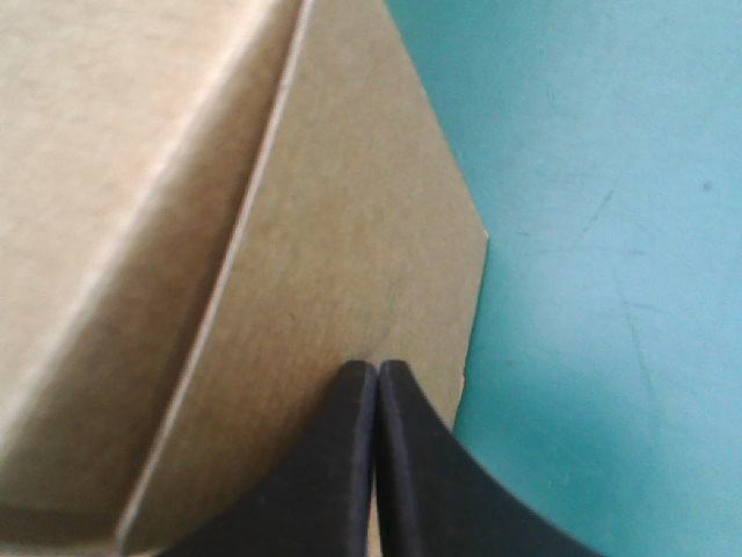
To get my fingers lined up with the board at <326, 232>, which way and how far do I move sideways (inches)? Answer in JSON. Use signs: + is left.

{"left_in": 0.4}

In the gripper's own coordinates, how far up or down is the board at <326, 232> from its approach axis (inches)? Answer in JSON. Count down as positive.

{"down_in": -1.6}

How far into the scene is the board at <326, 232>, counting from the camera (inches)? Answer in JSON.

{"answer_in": 4.1}

